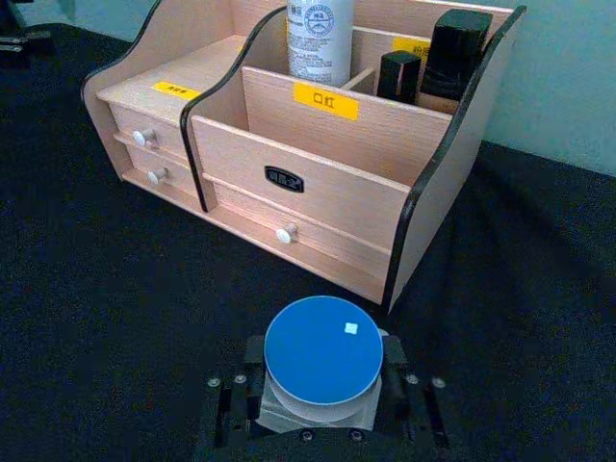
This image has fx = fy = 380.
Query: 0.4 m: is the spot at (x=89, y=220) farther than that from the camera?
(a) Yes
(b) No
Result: (b)
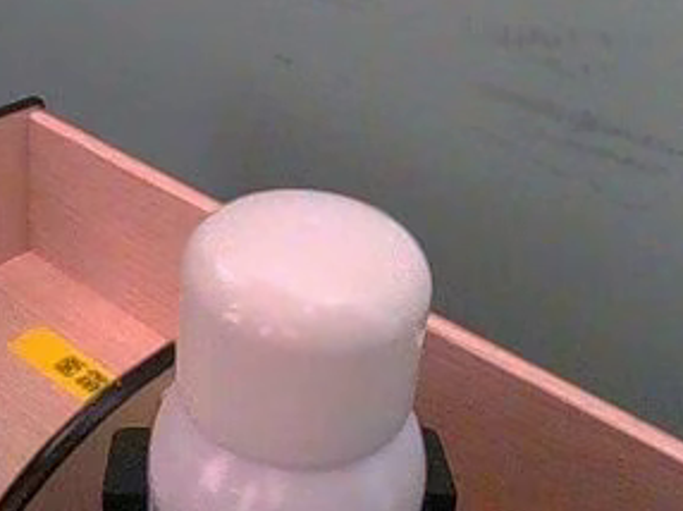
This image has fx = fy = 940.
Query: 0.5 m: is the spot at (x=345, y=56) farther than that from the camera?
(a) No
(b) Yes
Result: (a)
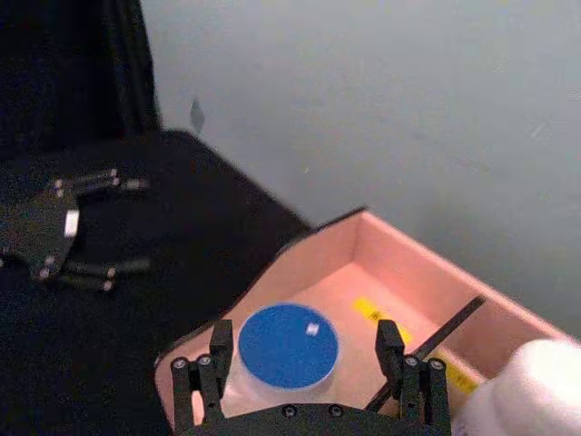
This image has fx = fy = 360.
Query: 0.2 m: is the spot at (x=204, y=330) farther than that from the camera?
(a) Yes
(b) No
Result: (a)
